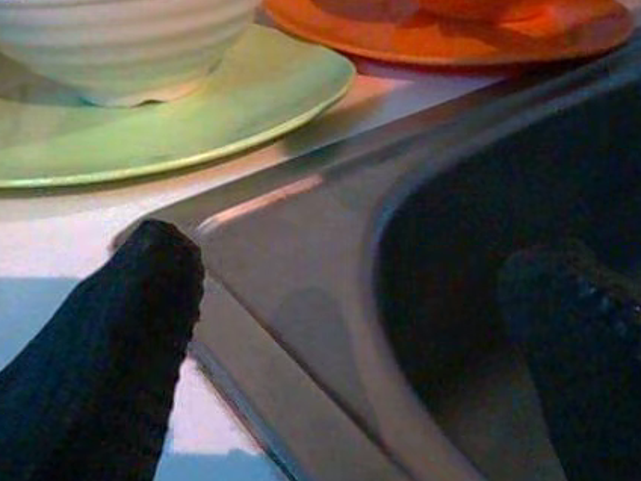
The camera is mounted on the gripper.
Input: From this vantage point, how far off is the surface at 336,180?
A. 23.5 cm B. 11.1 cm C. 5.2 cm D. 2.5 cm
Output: A. 23.5 cm
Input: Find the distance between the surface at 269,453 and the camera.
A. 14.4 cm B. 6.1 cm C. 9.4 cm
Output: A. 14.4 cm
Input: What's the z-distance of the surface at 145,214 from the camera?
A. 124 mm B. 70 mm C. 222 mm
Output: C. 222 mm
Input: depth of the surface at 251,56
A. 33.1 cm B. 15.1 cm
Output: A. 33.1 cm
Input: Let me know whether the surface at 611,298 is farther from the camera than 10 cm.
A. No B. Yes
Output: A. No
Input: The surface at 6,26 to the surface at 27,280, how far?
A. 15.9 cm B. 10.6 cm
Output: B. 10.6 cm
